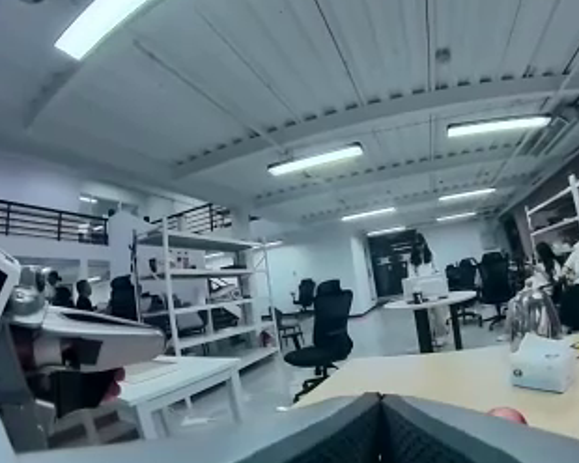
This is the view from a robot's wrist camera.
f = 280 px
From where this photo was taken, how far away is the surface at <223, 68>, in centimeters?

That's 232.1cm.

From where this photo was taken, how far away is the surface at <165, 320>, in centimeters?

That's 351.9cm.

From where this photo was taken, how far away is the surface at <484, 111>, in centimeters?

That's 272.3cm.

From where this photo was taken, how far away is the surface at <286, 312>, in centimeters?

That's 542.5cm.

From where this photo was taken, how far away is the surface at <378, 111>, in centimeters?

That's 272.2cm.

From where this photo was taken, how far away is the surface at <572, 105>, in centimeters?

That's 219.7cm.

